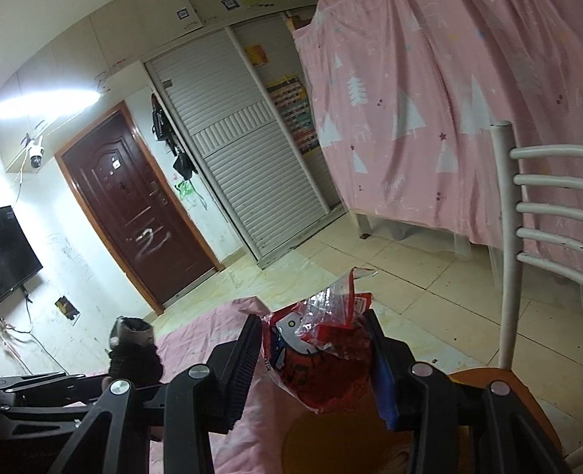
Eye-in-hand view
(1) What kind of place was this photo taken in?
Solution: It was taken indoors, in a room with a tiled floor and white walls.
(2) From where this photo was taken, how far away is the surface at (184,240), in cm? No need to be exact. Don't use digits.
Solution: Two hundred fifty-nine centimetres.
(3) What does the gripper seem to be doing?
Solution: It seems to be holding or picking up a shiny, crinkly red packet.
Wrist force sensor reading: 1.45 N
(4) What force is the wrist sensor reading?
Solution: The wrist force sensor reads 1.45 N.
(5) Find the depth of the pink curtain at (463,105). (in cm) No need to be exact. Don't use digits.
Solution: Eighty centimetres.
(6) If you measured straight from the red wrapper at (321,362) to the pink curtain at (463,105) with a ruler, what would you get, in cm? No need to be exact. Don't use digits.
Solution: One hundred ten centimetres.
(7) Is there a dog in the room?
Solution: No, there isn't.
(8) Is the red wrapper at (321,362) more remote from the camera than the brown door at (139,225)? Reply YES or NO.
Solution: NO.
